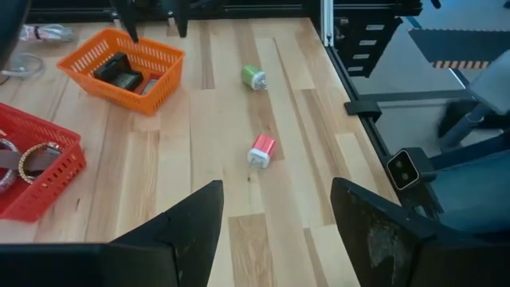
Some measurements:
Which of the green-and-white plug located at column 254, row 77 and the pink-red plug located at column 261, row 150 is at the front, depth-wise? the pink-red plug
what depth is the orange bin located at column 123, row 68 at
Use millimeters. 429 mm
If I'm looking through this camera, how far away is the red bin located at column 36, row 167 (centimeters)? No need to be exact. 32 cm
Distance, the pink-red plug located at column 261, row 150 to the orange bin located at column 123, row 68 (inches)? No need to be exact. 11 in
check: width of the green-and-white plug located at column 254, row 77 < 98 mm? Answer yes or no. yes
